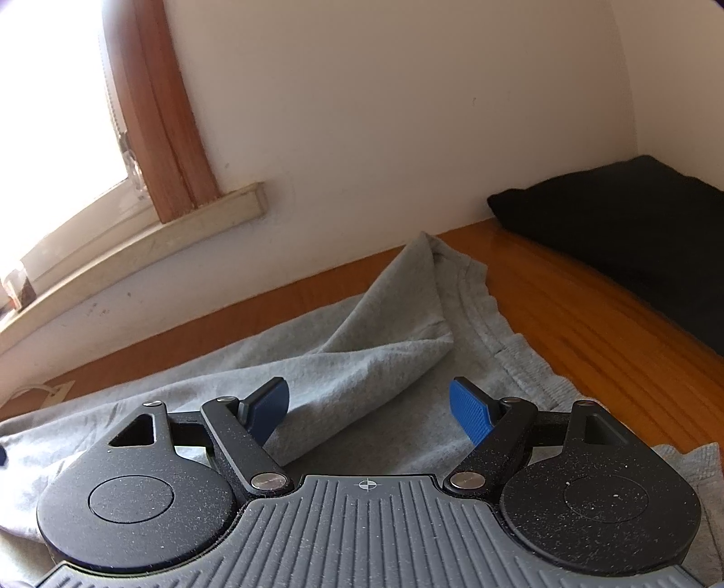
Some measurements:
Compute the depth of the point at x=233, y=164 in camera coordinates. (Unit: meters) I'd estimate 0.297 m.
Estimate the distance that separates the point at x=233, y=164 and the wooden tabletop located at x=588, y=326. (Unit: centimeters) ~34.2 cm
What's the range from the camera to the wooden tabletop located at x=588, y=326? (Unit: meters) The wooden tabletop located at x=588, y=326 sits about 0.190 m away.
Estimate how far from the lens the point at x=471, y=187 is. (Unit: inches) It's roughly 14.0 in from the lens.
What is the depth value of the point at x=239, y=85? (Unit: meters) That's 0.257 m.
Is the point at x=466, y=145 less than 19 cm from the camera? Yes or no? no
